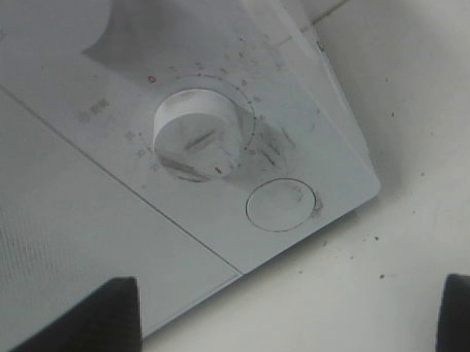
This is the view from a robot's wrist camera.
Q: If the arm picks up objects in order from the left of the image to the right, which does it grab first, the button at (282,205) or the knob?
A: The knob.
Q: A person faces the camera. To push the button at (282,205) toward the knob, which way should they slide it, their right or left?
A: Right.
